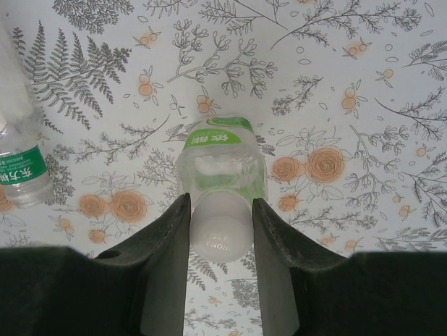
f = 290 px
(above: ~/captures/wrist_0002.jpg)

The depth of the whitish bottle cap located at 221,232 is 13.3 cm.
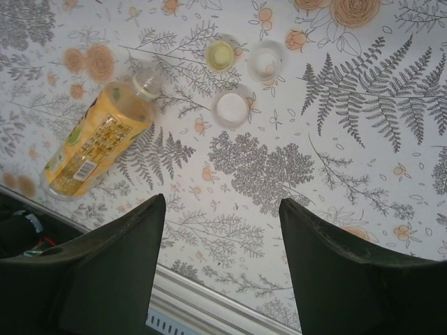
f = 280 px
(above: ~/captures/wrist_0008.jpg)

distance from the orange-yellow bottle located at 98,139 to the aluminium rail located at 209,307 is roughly 28.0 cm
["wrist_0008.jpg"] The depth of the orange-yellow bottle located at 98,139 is 30.2 cm.
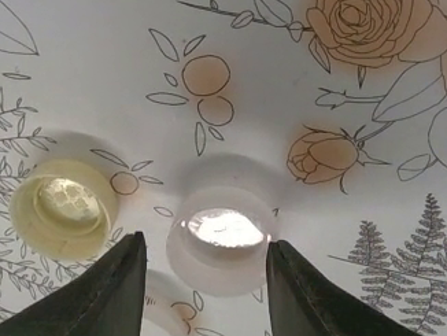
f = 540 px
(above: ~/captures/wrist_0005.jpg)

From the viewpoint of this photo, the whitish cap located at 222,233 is 16.5 cm away.
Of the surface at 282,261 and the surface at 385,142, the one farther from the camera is the surface at 385,142.
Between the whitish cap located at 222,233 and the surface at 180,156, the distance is 2.8 cm.
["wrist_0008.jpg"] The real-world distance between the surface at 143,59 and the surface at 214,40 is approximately 9.2 cm.
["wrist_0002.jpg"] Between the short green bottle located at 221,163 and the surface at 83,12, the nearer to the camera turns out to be the short green bottle located at 221,163.
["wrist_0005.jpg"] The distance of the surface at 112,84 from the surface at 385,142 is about 7.5 cm.
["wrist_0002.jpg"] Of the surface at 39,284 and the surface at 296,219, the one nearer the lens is the surface at 39,284.
